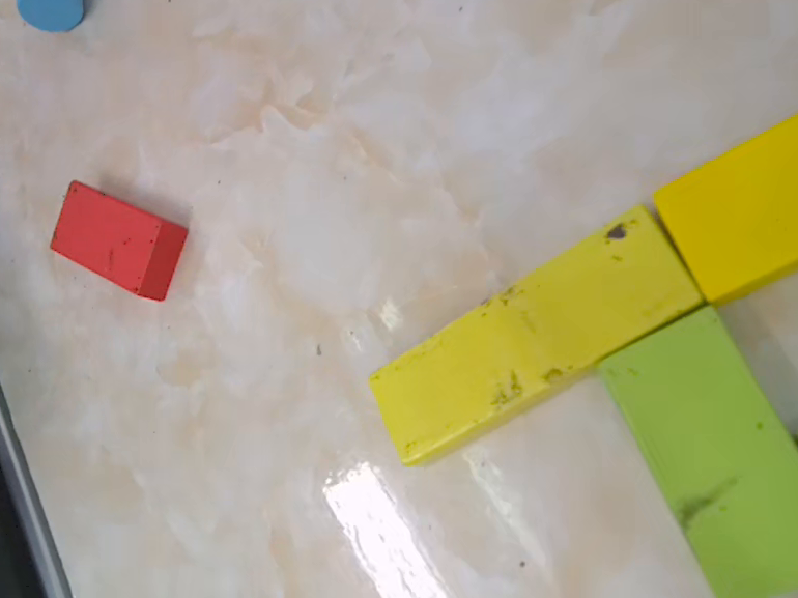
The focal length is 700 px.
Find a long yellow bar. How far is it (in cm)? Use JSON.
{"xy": [617, 288], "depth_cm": 17.9}
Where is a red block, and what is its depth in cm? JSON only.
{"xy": [119, 240], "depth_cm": 27.9}
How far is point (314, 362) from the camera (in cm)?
24.1
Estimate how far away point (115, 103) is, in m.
0.314
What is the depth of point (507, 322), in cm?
19.3
